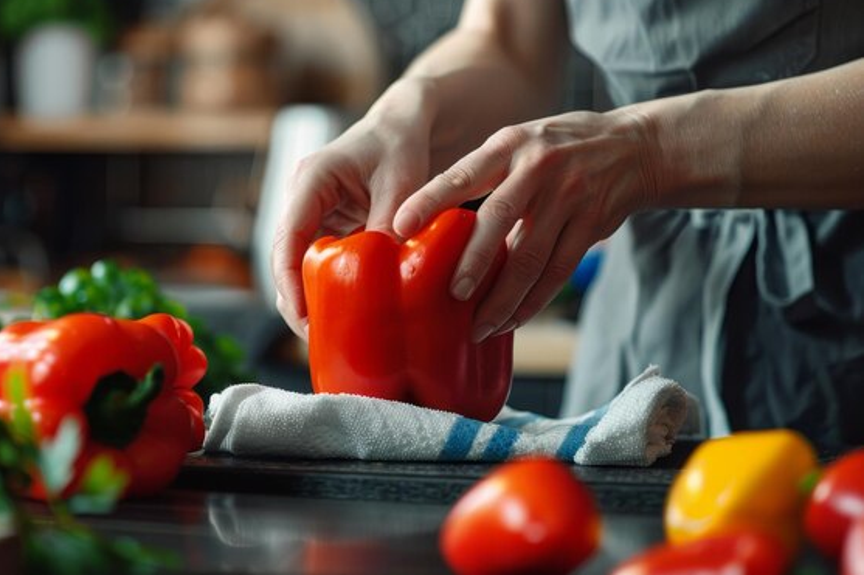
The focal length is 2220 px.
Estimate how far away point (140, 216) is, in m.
3.061
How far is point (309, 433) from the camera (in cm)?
108.9
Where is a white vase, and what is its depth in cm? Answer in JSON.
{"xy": [55, 72], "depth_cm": 290.8}
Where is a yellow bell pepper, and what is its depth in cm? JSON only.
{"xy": [742, 487], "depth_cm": 85.7}
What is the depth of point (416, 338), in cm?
114.1
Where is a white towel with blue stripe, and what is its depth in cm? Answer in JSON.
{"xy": [445, 433], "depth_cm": 108.0}
